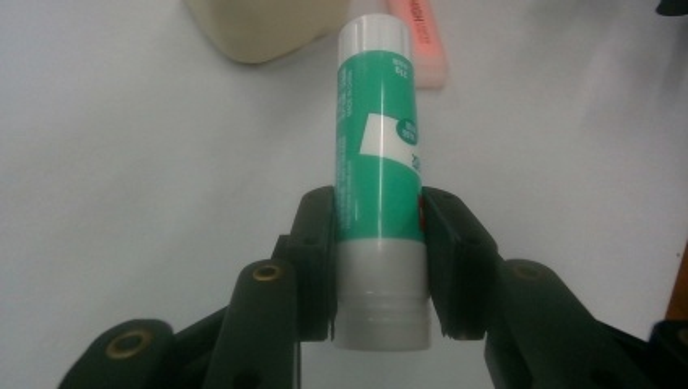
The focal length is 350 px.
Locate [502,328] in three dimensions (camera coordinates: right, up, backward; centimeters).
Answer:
(2.7, -2.3, -6.1)

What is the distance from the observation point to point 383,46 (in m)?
0.089

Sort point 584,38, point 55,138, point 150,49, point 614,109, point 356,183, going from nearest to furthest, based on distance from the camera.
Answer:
point 356,183
point 55,138
point 150,49
point 614,109
point 584,38

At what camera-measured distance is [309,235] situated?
0.238 feet

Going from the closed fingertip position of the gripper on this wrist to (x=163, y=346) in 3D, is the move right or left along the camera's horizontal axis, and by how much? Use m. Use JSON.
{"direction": "left", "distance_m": 0.039}

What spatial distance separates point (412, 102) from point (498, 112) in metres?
0.143

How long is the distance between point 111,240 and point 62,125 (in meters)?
0.064

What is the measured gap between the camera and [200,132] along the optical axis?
176 mm

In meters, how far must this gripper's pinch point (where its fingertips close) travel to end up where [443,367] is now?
0.085

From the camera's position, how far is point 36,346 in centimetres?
13.3

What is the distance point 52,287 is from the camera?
141 millimetres

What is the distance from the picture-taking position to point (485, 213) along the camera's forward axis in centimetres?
18.3

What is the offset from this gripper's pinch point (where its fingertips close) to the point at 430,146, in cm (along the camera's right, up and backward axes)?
(3.8, 3.4, -7.9)

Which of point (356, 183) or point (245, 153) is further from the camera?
point (245, 153)

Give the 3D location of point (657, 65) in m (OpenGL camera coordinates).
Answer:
(0.220, 0.091, -0.245)

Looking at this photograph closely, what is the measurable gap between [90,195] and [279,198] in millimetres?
84

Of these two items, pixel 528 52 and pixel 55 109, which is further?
pixel 528 52

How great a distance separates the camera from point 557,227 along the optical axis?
185 mm

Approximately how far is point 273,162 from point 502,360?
13.7 centimetres

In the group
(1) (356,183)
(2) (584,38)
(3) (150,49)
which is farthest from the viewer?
(2) (584,38)

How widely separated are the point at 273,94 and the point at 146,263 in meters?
0.104

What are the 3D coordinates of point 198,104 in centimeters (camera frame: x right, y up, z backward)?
(-7.5, 4.7, -18.1)

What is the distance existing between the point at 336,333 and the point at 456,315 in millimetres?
25

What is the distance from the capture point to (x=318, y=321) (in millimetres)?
71

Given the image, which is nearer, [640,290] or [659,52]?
[640,290]

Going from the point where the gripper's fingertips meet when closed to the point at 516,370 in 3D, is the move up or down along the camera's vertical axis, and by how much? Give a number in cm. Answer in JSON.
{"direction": "down", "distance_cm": 2.1}

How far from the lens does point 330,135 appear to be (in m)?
0.186
